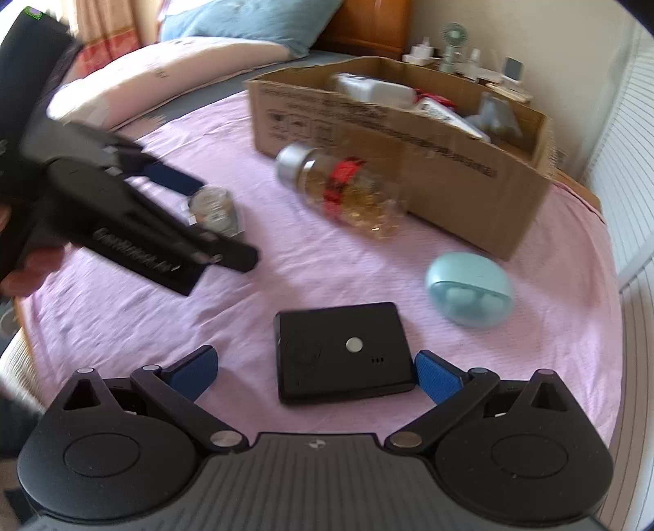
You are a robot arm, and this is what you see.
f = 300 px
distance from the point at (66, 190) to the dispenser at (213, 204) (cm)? Around 13.4 cm, point to point.
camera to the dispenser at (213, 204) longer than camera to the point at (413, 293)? Yes
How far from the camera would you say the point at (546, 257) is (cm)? Around 20.0 cm.
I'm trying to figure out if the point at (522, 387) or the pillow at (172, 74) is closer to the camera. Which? The point at (522, 387) sits closer.
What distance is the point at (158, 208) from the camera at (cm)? That's 12.3 cm.
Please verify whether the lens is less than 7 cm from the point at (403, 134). No
